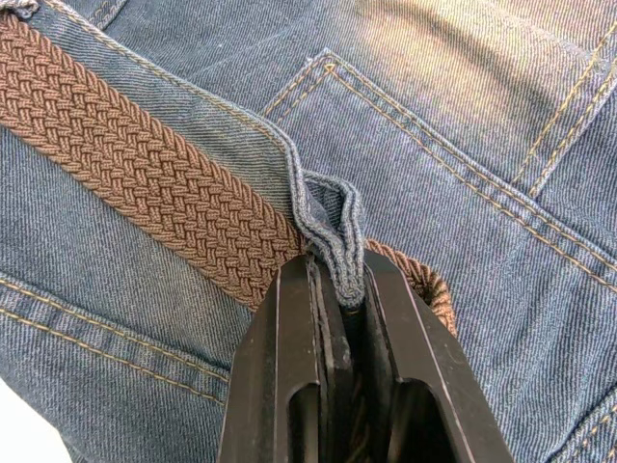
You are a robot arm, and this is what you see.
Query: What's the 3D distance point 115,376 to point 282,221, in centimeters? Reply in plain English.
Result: Point 282,221 lies at a distance from point 115,376 of about 6.4 centimeters.
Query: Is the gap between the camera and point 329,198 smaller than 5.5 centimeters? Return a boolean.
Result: False
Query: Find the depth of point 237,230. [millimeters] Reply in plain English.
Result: Point 237,230 lies at roughly 104 millimeters from the camera.
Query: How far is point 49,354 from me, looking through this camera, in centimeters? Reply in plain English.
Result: The depth of point 49,354 is 10.5 centimeters.
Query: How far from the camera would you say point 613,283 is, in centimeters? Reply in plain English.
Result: From the lens, point 613,283 is about 10.6 centimeters away.
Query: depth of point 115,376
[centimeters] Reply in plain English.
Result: Point 115,376 is at a depth of 10.4 centimeters.
